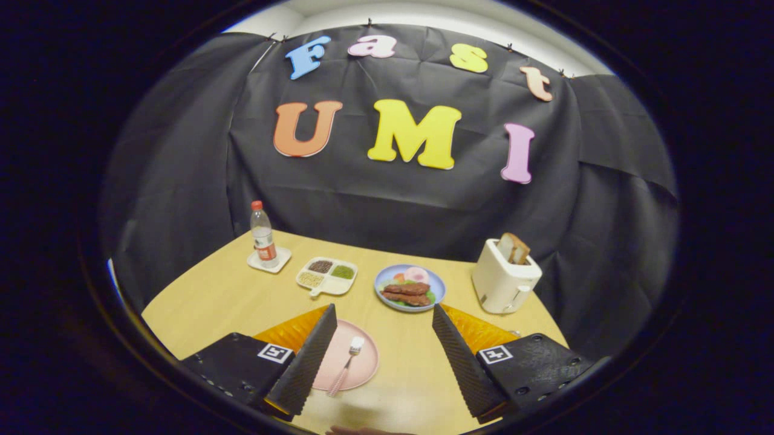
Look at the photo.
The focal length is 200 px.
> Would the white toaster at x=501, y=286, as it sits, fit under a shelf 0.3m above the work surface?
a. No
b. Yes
b. Yes
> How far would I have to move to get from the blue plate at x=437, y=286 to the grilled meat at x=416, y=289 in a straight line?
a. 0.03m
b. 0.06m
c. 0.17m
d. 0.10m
d. 0.10m
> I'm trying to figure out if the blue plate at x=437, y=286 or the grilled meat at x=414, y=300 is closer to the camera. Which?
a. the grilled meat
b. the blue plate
a. the grilled meat
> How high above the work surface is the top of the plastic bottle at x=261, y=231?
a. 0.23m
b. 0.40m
a. 0.23m
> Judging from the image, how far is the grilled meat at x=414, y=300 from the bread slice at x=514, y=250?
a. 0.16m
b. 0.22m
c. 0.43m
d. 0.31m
d. 0.31m
